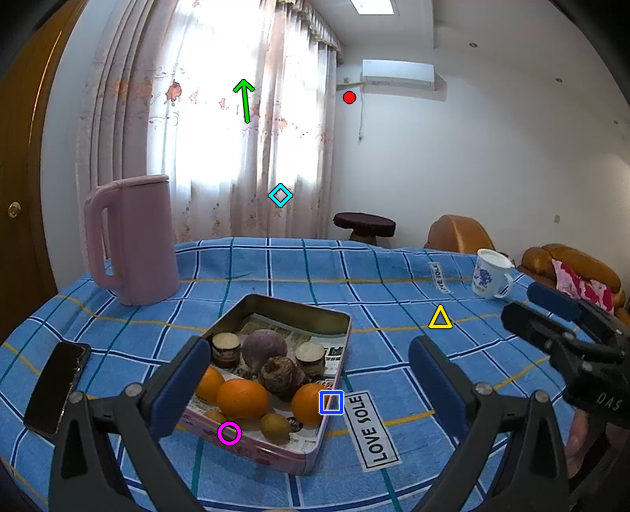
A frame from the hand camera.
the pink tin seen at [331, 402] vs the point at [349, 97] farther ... The point at [349, 97]
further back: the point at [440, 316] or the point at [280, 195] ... The point at [280, 195]
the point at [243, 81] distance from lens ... 1.1 m
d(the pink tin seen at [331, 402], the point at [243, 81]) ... 1.6 m
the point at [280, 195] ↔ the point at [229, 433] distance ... 1.8 m
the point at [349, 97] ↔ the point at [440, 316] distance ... 2.8 m
